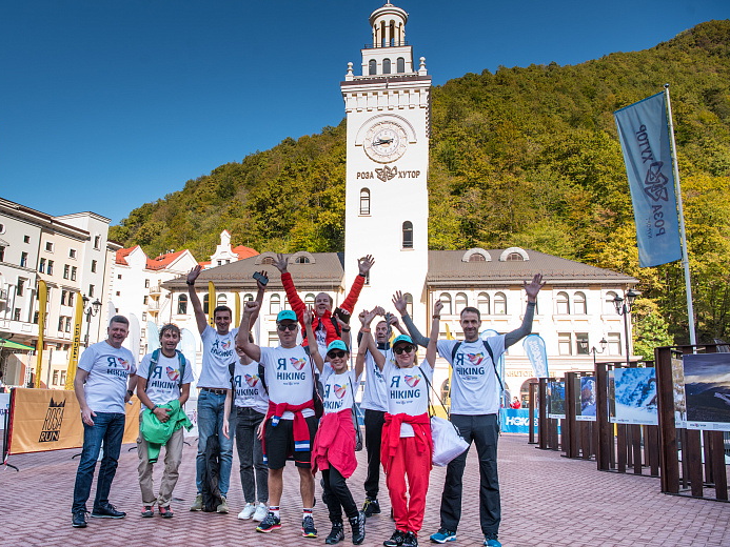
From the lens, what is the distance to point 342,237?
177 ft

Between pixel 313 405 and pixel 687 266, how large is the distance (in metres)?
11.9

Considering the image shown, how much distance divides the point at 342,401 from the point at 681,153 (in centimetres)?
6737

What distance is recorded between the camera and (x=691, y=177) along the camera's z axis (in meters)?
51.2

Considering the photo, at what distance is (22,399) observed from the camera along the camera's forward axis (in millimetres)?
12154

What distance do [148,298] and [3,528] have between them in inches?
2658

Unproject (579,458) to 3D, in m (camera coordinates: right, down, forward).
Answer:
(5.90, 5.07, 15.94)

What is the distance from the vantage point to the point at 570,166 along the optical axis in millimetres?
63957

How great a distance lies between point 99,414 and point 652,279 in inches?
1813

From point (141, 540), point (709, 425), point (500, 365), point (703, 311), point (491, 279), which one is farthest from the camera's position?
point (703, 311)

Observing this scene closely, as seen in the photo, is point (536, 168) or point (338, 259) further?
point (536, 168)

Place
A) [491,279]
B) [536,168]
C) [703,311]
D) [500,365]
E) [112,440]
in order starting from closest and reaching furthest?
1. [112,440]
2. [500,365]
3. [491,279]
4. [703,311]
5. [536,168]

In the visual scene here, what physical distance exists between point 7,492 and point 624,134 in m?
14.3

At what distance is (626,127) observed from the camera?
14015mm

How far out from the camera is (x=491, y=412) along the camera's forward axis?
6.01 m

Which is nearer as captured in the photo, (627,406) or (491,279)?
(627,406)

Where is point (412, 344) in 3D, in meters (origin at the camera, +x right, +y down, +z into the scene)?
(0.48, 0.73, 5.93)

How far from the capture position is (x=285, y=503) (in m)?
7.75

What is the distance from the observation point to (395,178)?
3945cm

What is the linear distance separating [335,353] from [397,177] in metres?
34.5

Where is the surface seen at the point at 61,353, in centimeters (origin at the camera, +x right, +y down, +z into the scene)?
(-2605, 692, 4972)

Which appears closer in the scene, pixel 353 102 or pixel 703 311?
pixel 353 102

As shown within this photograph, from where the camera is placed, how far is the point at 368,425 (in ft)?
22.8
